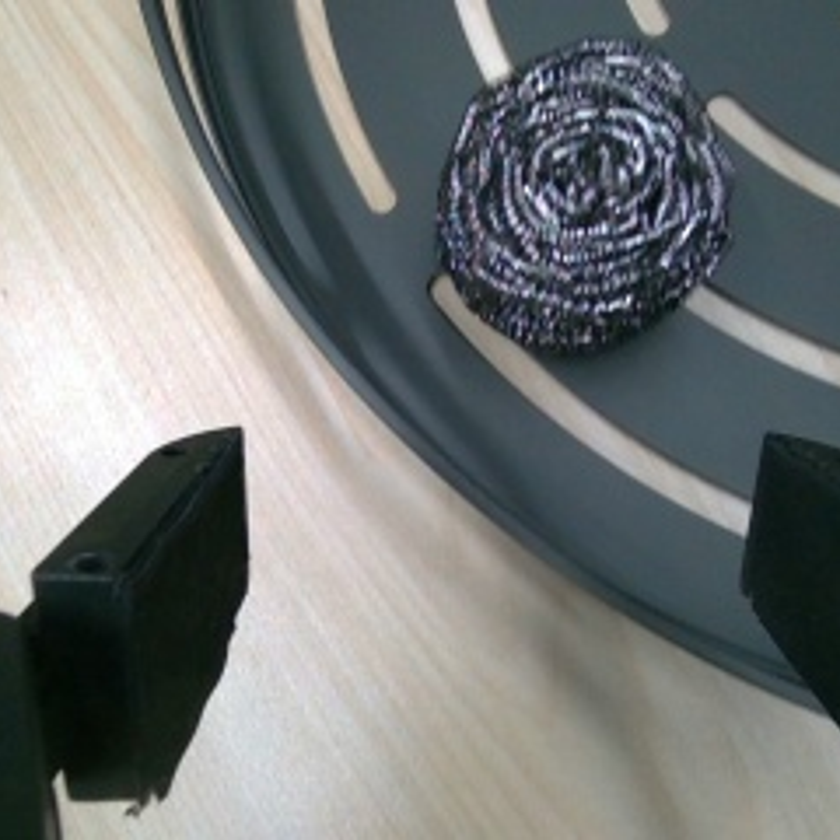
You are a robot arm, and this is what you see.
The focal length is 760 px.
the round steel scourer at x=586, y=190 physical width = 5.8 centimetres.
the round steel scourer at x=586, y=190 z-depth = 14.2 centimetres.
